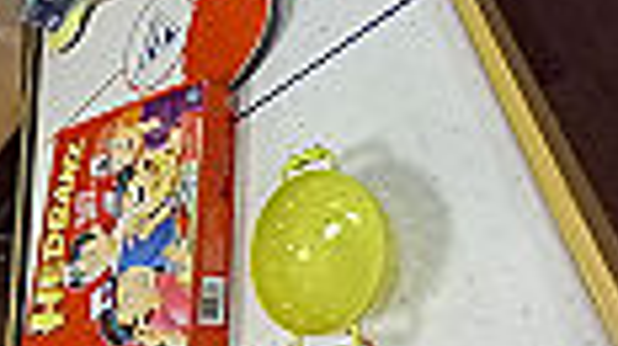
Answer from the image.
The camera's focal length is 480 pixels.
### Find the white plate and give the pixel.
Not in this picture

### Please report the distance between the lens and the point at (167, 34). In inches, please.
25.1

